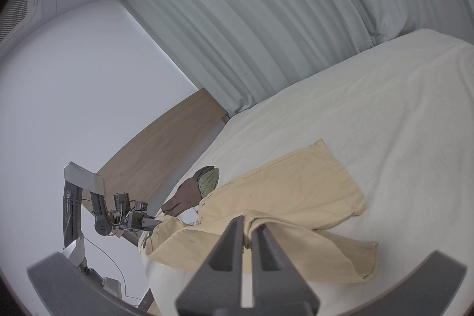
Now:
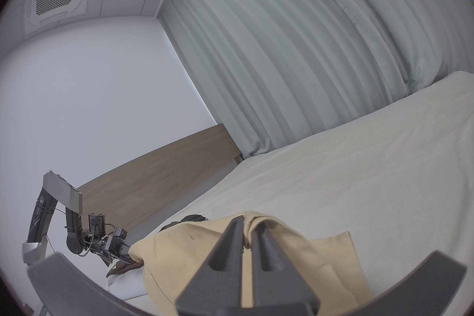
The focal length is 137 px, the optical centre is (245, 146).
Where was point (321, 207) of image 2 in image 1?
[301, 132]
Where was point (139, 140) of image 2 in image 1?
[131, 121]
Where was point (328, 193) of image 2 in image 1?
[305, 123]
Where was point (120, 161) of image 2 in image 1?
[119, 146]
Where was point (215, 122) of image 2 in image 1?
[197, 88]
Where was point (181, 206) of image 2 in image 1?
[186, 168]
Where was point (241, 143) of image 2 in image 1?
[226, 103]
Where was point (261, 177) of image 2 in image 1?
[251, 126]
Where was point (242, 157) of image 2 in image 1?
[229, 116]
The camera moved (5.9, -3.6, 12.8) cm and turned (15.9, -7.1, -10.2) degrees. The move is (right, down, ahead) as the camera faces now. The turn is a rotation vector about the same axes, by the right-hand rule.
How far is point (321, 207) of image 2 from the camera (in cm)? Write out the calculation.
Match in image 1: (301, 132)
Lens distortion: too large to triangulate
Depth ≈ 29.4 cm
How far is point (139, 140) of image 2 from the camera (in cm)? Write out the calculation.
Match in image 1: (131, 121)
Lens distortion: too large to triangulate
Depth ≈ 94.0 cm
